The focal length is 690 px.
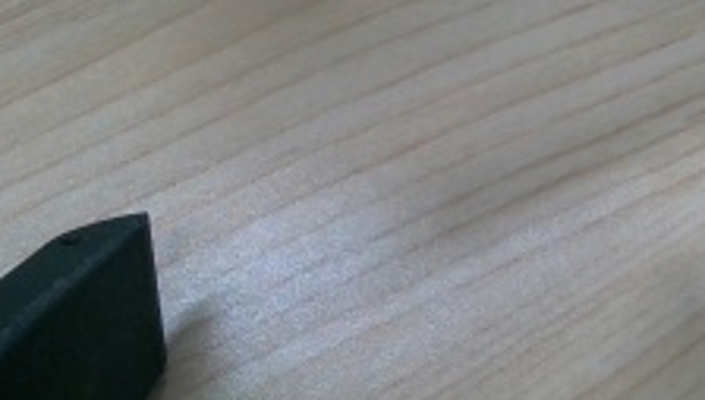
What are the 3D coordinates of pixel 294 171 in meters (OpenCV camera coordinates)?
(-0.009, -0.004, 0.109)

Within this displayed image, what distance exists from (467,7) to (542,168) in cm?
3.5

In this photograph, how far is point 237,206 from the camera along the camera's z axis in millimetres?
106

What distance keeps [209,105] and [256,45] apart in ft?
0.047

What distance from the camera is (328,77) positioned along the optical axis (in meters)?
0.117

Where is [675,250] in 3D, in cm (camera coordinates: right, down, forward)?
(4.8, 0.7, 9.9)

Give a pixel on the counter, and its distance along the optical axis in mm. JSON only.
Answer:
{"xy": [432, 96], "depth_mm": 114}

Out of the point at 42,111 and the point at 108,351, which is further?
the point at 42,111

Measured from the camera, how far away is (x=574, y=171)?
10.5 centimetres

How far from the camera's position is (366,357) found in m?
0.094

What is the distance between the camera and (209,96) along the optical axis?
11.7 cm

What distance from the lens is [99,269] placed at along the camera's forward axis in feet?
0.238

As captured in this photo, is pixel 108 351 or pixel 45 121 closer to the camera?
pixel 108 351

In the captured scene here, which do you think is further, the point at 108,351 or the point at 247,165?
the point at 247,165

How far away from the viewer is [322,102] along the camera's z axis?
115mm

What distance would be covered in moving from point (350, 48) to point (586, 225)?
0.050 m

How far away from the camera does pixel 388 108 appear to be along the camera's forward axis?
0.372 ft

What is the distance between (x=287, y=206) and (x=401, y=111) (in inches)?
0.97
